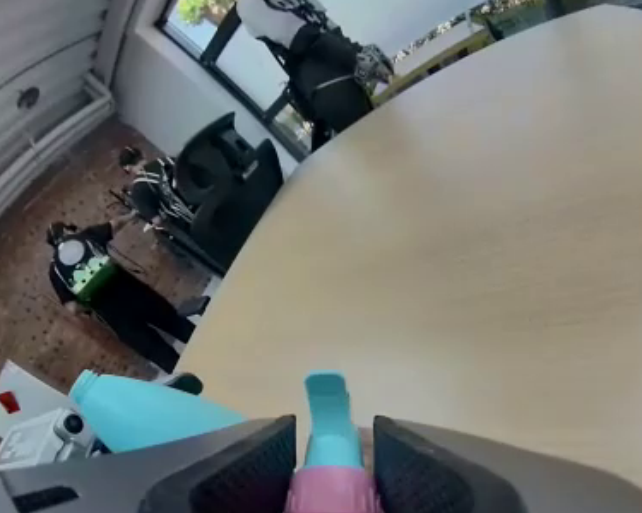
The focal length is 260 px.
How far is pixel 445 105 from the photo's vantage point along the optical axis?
409 millimetres

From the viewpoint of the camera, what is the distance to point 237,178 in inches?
30.76

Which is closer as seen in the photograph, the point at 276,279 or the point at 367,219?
the point at 367,219

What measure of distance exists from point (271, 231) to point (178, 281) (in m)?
2.54

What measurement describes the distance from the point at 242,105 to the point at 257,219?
2186mm

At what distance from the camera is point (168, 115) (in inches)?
97.40

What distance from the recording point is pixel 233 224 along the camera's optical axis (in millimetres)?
813

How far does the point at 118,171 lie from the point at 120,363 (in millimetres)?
2023

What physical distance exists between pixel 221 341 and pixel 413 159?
0.42 meters

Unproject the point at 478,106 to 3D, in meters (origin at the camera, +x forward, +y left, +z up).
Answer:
(0.329, -0.230, 0.231)

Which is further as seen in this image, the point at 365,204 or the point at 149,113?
the point at 149,113

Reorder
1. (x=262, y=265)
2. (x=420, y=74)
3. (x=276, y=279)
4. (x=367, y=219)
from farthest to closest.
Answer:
(x=420, y=74), (x=262, y=265), (x=276, y=279), (x=367, y=219)

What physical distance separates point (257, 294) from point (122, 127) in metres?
3.54

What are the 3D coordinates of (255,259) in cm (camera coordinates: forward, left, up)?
(55.2, 14.0, -0.4)

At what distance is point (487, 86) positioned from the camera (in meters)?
0.35

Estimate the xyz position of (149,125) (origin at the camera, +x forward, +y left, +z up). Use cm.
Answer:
(262.0, 198.0, 156.1)

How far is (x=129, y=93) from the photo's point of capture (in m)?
2.31

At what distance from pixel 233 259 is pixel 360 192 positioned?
0.55m

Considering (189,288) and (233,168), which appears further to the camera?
(189,288)

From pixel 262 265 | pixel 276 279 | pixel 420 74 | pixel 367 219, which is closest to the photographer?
pixel 367 219

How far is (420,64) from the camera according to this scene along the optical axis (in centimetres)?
103.8

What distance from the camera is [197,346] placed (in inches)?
18.83

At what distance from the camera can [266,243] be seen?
0.57 meters
